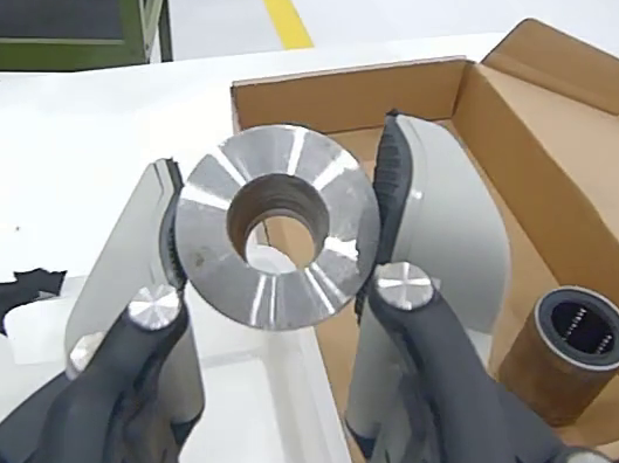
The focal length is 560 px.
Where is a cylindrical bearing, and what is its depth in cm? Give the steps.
Location: (211, 226)
Opposite edges: (174, 227), (378, 227)
Span in pixels = 378 − 174 = 204 px
Physical span ≈ 3.9 cm
Depth = focal length × physical span ÷ span in pixels = 560 × 3.9 ÷ 204 = 10.7 cm
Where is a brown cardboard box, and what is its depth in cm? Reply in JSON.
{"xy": [596, 128], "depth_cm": 50.3}
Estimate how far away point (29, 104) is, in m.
0.53
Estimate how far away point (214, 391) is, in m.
0.34
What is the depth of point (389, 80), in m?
0.48
